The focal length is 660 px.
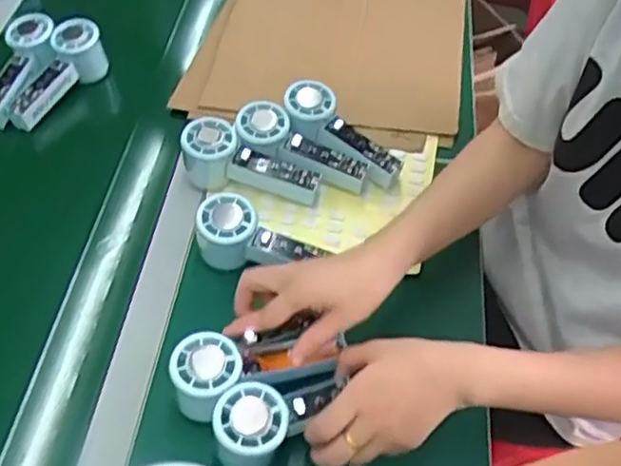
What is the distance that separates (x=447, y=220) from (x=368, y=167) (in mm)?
114

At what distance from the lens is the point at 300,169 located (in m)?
0.685

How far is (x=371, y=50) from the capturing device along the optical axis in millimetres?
1085

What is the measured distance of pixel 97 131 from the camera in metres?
0.849

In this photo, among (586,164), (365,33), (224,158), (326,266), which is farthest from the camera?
(365,33)

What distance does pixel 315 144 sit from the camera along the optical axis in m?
0.699

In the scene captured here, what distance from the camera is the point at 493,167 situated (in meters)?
0.643

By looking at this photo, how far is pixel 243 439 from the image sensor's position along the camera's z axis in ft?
1.624

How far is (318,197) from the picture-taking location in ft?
2.298

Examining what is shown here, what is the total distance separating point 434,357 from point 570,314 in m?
0.202

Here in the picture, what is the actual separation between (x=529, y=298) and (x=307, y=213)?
10.65 inches

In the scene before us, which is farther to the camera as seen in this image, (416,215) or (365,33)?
(365,33)

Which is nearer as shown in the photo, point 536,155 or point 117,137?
point 536,155

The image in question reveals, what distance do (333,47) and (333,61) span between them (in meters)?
0.027

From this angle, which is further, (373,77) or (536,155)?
(373,77)

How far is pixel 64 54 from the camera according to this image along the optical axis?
784 mm

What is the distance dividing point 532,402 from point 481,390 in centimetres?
4.0

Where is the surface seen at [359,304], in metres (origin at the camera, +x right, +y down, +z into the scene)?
(0.041, 0.059, 0.542)

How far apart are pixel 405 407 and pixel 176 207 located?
1.050ft

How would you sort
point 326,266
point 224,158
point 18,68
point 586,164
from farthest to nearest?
point 18,68
point 224,158
point 586,164
point 326,266

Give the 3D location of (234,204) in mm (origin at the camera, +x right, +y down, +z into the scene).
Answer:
(-72, -27, 623)

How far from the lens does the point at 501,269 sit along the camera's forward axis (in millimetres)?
749

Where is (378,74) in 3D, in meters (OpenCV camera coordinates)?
(0.115, -0.270, 1.118)
